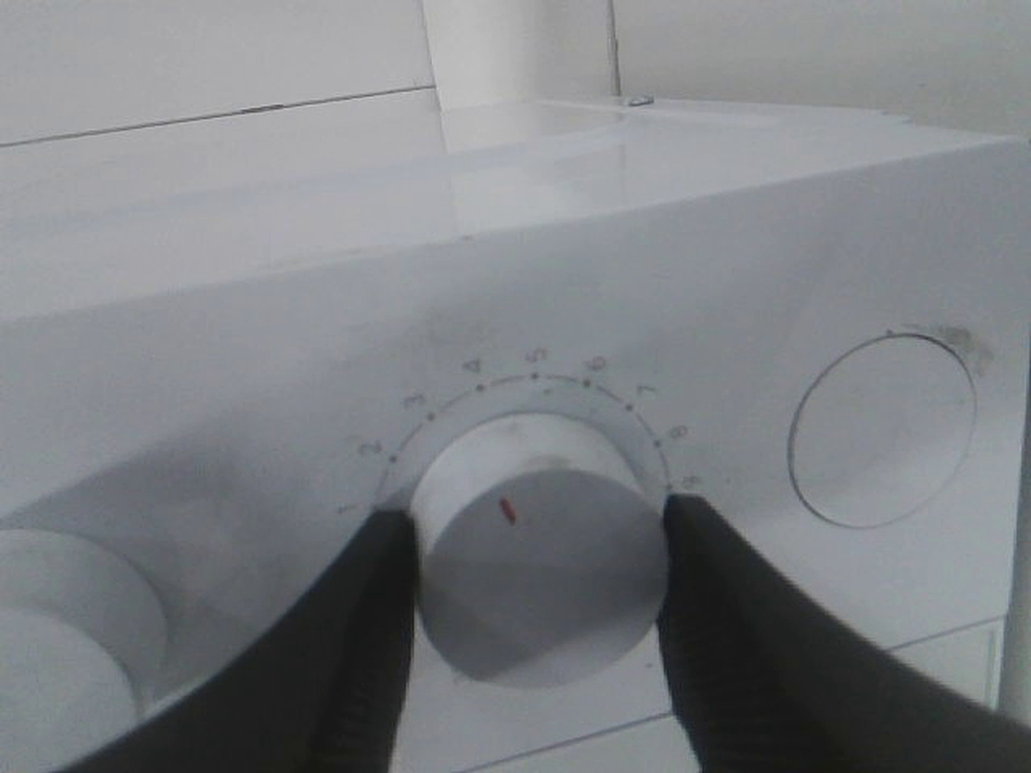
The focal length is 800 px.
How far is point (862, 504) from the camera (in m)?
0.14
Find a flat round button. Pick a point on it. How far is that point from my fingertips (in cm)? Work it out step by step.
Where the fingertips would meet: at (550, 626), depth ≈ 11.6 cm
Flat round button: at (885, 425), depth ≈ 13.7 cm
Ahead = object depth - fingertip depth = 13.7 - 11.6 = 2.1 cm
Right of the fingertips ≈ 5.8 cm
Down from the fingertips ≈ -2.7 cm
Total distance = √(ahead² + right² + down²) = √(2.1² + 5.8² + (-2.7)²) = 6.7 cm
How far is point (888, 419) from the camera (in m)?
0.14
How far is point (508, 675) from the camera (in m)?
0.12
